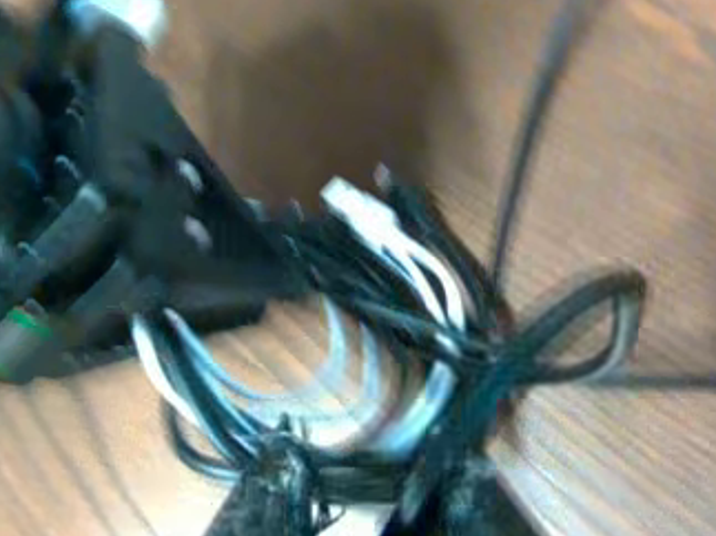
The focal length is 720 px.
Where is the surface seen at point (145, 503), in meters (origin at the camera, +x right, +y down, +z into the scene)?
(-0.082, 0.091, 0.281)

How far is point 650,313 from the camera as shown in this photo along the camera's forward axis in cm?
23.3

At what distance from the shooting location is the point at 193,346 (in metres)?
0.228

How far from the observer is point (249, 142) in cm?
30.8

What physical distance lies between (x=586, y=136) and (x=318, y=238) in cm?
10.3

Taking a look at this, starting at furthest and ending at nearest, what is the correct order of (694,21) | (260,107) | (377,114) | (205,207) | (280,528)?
1. (260,107)
2. (377,114)
3. (694,21)
4. (205,207)
5. (280,528)

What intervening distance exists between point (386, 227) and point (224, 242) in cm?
6.9

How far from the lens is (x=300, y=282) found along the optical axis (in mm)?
242

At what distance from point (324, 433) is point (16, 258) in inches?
5.20

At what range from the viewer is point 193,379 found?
22.6 centimetres

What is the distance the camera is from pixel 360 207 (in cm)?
26.3

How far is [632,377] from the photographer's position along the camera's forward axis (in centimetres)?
23.0

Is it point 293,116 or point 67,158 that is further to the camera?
point 293,116

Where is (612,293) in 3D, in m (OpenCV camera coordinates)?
(0.084, 0.008, 0.238)

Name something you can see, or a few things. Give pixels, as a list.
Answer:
- strands (400, 311)

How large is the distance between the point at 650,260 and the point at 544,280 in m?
0.035

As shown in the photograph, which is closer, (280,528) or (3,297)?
(280,528)

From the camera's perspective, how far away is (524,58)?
27.2 cm
